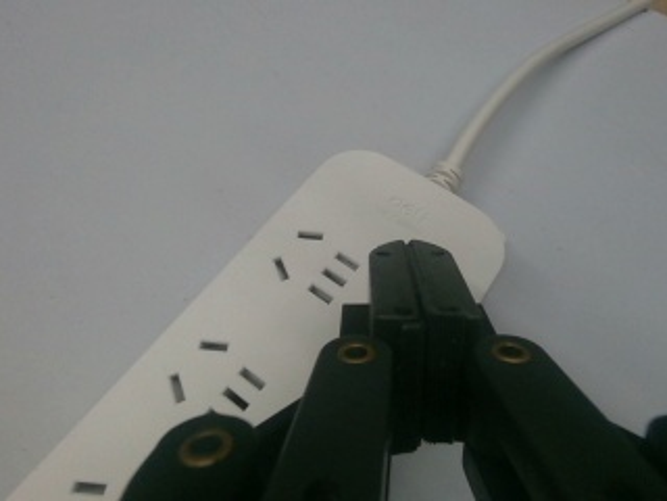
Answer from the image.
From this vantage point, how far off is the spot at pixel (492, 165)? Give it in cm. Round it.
19 cm.
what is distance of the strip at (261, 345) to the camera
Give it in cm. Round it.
12 cm.
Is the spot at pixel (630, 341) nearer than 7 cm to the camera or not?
No.
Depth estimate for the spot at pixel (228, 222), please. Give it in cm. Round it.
18 cm.
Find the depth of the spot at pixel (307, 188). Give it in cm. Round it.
15 cm.
